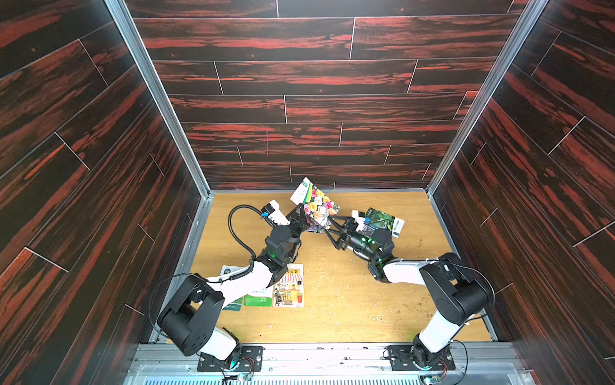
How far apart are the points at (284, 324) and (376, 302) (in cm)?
34.4
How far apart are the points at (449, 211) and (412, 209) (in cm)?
16.1
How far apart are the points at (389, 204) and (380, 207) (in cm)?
5.6
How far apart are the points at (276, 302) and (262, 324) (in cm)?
8.6
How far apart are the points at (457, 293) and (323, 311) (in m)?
0.48
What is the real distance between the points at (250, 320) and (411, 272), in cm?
57.6
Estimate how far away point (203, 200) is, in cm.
124.9
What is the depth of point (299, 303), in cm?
86.6
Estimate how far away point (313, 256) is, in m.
0.99
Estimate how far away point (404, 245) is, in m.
1.01
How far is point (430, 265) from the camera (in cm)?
52.2
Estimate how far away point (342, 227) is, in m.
0.75
